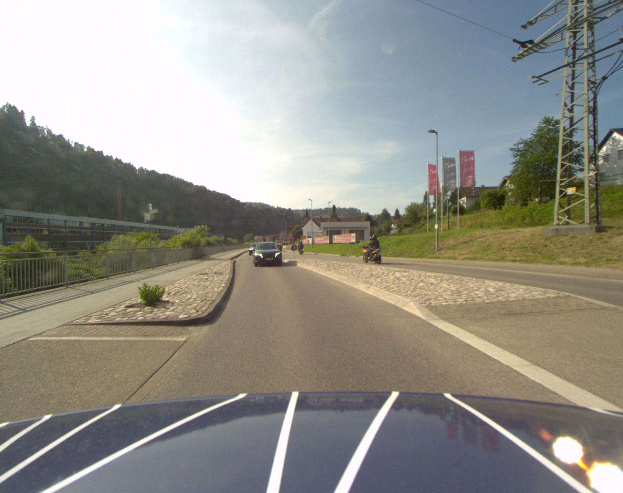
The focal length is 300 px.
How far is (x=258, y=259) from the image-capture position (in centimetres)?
1940

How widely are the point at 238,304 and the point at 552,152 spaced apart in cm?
5770

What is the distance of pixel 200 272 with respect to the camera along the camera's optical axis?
1581 centimetres

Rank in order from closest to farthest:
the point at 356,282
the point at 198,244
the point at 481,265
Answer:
the point at 356,282, the point at 481,265, the point at 198,244

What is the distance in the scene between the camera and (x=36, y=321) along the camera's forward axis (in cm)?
595

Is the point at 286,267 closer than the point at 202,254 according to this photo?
Yes

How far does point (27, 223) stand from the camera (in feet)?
214

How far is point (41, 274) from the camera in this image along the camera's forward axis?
27.1 feet

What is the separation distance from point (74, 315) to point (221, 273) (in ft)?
28.8

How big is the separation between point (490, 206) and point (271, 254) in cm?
6327

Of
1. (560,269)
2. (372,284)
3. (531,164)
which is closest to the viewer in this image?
(372,284)

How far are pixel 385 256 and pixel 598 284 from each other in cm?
891

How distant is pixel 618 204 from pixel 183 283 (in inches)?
1721

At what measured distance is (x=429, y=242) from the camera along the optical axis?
2224 centimetres

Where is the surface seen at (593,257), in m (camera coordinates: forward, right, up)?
(12.50, 11.23, -0.45)

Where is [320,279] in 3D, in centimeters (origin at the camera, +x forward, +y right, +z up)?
(1214, 32, -134)

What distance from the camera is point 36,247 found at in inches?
1324

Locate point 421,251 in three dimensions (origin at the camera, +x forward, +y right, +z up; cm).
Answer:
(2152, 770, -33)

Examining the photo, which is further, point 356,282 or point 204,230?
point 204,230

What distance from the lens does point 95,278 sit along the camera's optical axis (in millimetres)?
10999

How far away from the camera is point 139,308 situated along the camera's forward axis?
285 inches

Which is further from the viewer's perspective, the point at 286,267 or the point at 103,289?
the point at 286,267

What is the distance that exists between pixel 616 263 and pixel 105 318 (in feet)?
55.0
